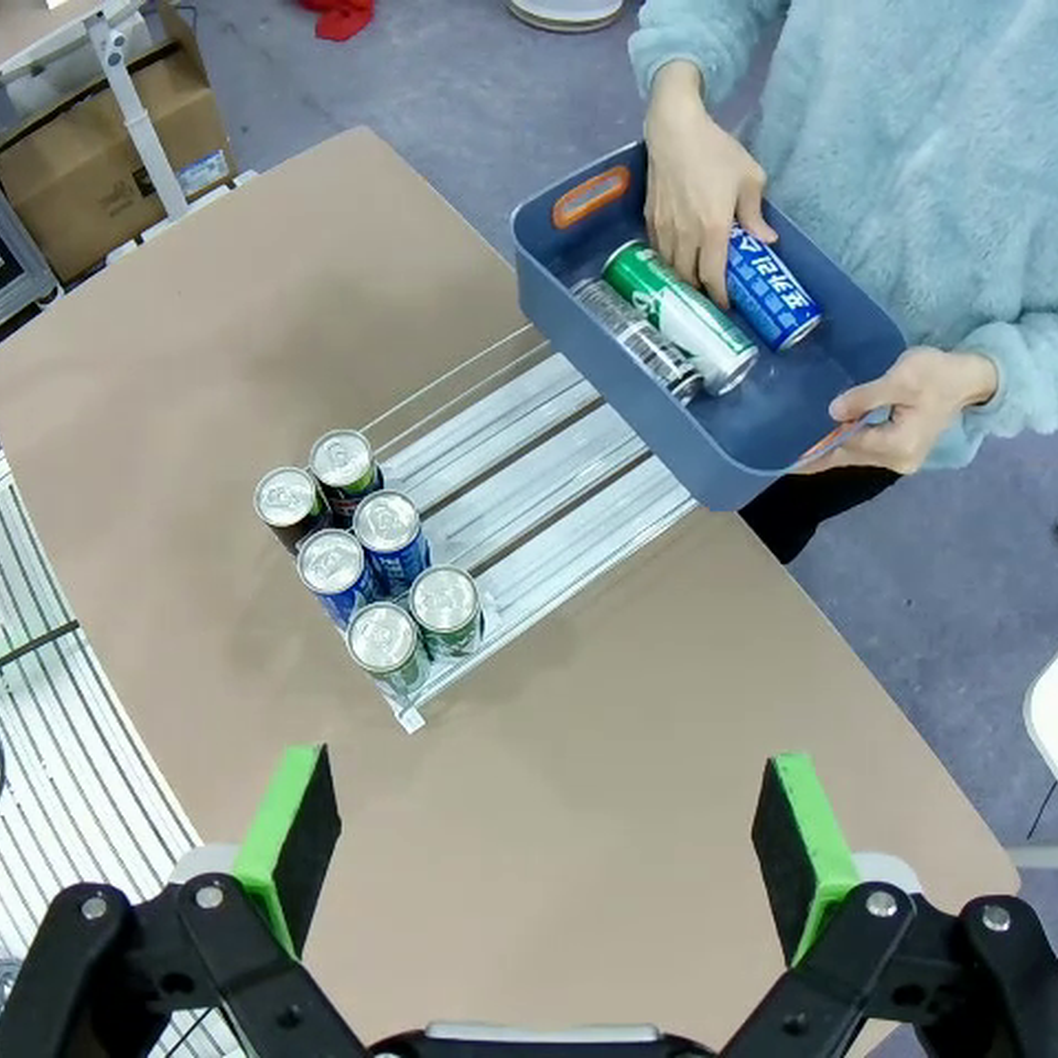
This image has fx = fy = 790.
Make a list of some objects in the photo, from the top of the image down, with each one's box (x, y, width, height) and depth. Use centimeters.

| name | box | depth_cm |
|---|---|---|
| green beverage can | [604, 240, 154, 157] | 57.4 |
| silver beverage can | [571, 278, 132, 125] | 60.2 |
| white slatted rack | [366, 328, 328, 404] | 76.6 |
| silver beverage can | [311, 430, 70, 92] | 63.5 |
| silver beverage can | [253, 467, 78, 86] | 62.0 |
| silver beverage can | [410, 566, 73, 91] | 58.4 |
| silver beverage can | [346, 602, 84, 97] | 57.3 |

